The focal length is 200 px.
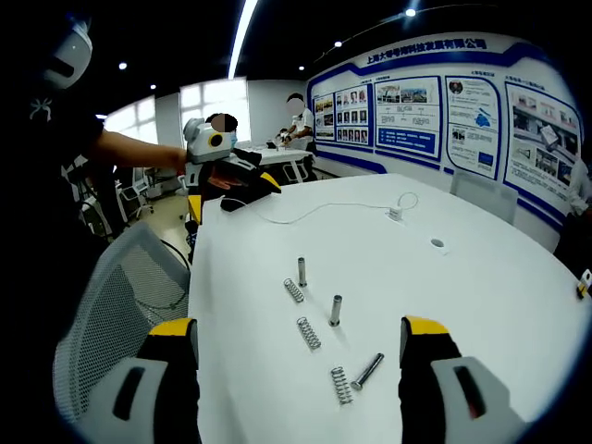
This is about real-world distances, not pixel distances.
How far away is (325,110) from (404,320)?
4602 millimetres

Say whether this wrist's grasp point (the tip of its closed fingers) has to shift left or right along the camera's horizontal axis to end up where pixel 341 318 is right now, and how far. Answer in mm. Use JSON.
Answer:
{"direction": "right", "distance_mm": 62}

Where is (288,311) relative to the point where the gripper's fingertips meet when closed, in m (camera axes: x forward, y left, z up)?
(0.168, 0.022, -0.072)

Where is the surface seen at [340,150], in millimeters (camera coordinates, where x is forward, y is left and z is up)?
(3717, -852, 1603)

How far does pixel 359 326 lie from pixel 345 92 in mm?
3875

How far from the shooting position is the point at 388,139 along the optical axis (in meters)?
2.42

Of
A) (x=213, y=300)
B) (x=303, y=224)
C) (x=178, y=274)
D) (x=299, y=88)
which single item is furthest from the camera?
(x=299, y=88)

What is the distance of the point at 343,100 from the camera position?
3075mm

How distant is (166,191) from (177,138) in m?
1.31

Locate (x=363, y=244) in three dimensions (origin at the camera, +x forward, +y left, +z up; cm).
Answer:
(45.2, -15.6, -3.9)

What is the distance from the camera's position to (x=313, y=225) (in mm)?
553

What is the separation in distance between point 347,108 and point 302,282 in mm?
3695

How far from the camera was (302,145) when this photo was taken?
8.891 feet

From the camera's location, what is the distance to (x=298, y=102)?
2.40m

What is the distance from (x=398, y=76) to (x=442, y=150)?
3.927ft

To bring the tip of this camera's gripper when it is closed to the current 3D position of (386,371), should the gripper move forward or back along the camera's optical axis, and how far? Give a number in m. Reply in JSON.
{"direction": "forward", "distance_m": 0.058}

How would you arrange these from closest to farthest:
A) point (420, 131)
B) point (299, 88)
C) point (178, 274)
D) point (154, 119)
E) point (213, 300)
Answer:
point (213, 300)
point (178, 274)
point (420, 131)
point (154, 119)
point (299, 88)

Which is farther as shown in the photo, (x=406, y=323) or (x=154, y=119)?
(x=154, y=119)

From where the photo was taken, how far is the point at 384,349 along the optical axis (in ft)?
0.70

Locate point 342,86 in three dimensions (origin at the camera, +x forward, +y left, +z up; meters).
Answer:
(2.930, -0.826, 2.705)

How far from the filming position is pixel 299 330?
0.26 metres

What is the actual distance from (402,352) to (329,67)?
15.038 feet

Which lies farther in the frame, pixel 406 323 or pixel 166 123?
pixel 166 123

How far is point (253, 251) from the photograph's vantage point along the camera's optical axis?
450 millimetres

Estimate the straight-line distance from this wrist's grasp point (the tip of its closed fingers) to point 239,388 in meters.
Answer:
0.17

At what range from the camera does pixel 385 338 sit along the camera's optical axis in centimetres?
23.0
